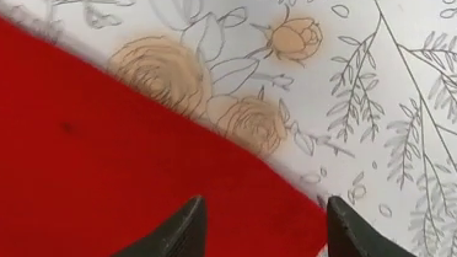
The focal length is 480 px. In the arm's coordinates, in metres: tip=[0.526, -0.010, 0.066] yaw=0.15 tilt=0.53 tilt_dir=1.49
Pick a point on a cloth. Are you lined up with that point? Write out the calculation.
Cloth: pixel (25, 164)
Where the gripper would land: (249, 145)
Gap right in the image ≈ -0.089 m
Gap up in the image ≈ -0.003 m
Image right, in the arm's axes = (cos(yaw), sin(yaw)) = (cos(0.15), sin(0.15)) = (0.989, 0.149)
Image up, in the arm's axes = (-sin(yaw), cos(yaw)) = (-0.149, 0.989)
Move = gap right * image right + gap up * image up = -0.089 * (0.989, 0.149) + (-0.003) * (-0.149, 0.989) = (-0.088, -0.016) m
Goal = tip + move = (0.526, -0.010) + (-0.088, -0.016) = (0.438, -0.026) m
Length of the move = sqrt((-0.088)^2 + (-0.016)^2) = 0.089 m
Lined up (within 0.02 m)? 0.089 >= 0.02, so no
